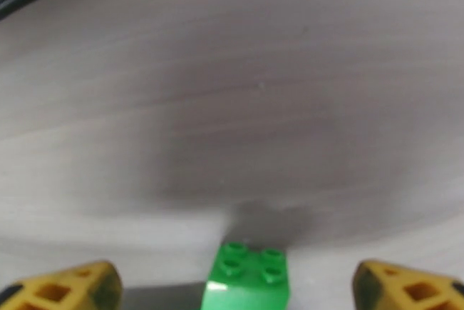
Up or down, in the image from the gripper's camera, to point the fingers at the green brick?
Down
